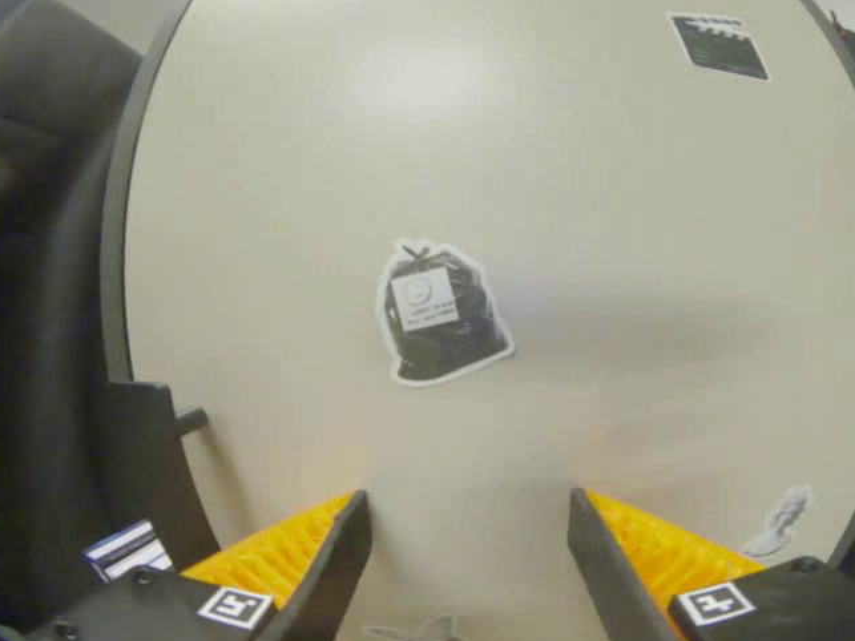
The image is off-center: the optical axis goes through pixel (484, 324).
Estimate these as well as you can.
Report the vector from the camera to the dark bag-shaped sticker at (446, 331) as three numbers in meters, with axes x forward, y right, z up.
[0.145, -0.013, -0.003]
